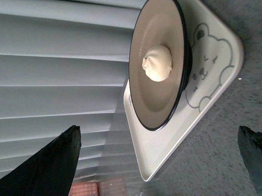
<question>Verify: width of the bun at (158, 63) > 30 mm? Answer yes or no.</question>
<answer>yes</answer>
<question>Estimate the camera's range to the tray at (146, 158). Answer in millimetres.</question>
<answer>453</answer>
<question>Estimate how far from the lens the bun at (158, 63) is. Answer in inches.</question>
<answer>12.0</answer>
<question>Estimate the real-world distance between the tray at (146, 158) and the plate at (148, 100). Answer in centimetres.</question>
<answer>16.4</answer>
